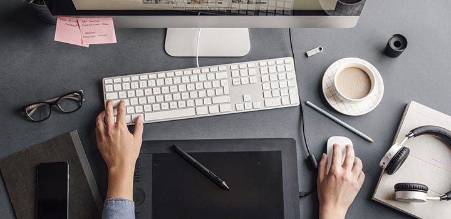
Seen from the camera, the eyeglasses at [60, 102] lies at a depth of 152.6 centimetres.
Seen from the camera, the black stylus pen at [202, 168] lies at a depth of 146.5 centimetres.
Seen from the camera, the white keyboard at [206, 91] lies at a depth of 151.0 centimetres.
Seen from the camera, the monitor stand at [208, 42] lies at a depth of 155.8 centimetres.
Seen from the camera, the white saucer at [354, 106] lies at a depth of 152.7 centimetres.
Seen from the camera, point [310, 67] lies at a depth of 156.8 centimetres.
